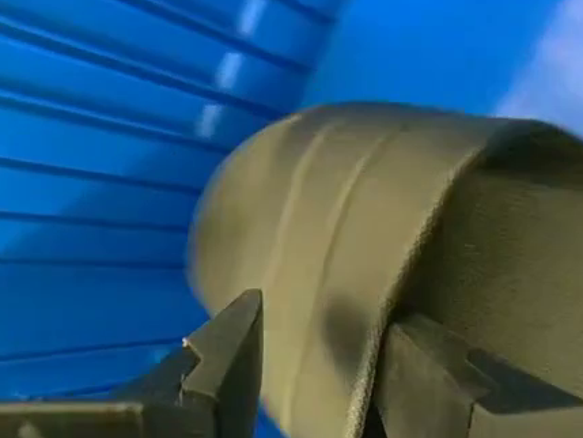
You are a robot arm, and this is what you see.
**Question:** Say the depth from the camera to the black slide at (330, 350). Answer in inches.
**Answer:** 4.0 inches

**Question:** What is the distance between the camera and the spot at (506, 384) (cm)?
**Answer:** 6.1 centimetres

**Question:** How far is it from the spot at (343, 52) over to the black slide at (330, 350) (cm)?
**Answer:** 16.3 centimetres

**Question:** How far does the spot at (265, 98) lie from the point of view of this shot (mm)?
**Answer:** 225 millimetres

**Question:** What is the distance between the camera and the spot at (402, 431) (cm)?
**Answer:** 7.9 centimetres

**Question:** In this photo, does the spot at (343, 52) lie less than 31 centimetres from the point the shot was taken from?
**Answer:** Yes

